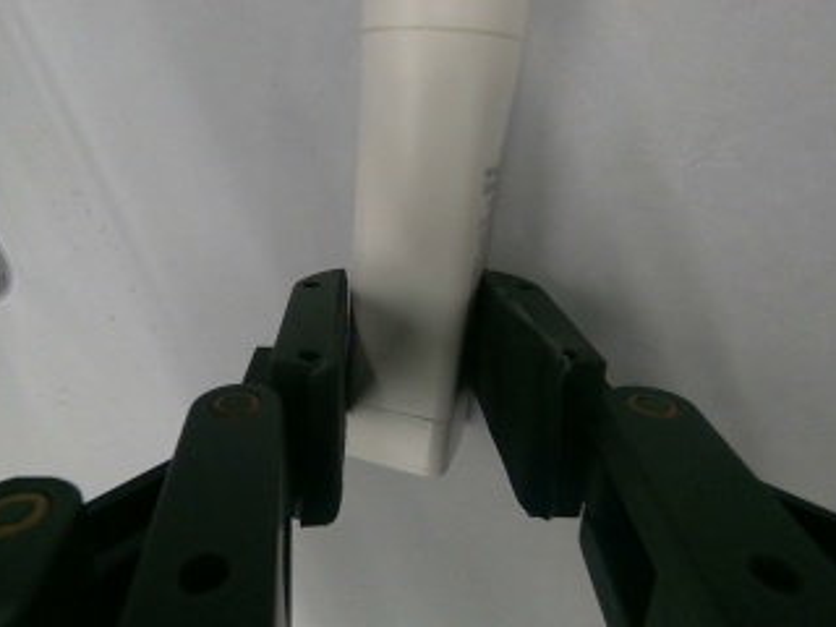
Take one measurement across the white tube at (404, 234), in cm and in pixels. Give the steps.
Actual span ≈ 2.0 cm
Edge pixels: (356, 232), (483, 238)
Span in pixels = √((483 - 356)² + (238 - 232)²) = 127 px
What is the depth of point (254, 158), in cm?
11.9
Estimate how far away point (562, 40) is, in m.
0.09
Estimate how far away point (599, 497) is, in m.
0.07
